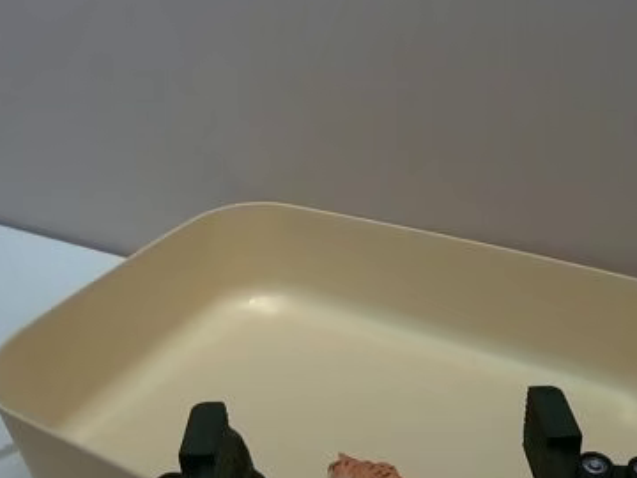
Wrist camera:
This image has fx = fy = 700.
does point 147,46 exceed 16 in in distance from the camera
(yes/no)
yes

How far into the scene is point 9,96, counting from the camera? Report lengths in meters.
0.618 m

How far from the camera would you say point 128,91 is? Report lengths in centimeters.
55.2 cm

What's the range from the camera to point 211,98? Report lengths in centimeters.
51.7 cm

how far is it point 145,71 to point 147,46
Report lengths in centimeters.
2.0 cm

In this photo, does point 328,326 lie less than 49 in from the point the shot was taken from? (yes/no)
yes

